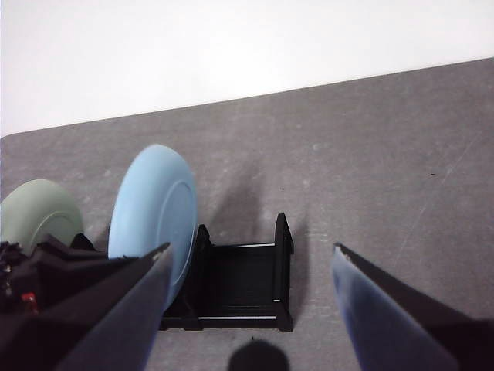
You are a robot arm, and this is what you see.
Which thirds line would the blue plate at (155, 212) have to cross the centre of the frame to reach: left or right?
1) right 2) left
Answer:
1)
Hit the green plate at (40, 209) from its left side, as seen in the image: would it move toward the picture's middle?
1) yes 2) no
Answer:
1)
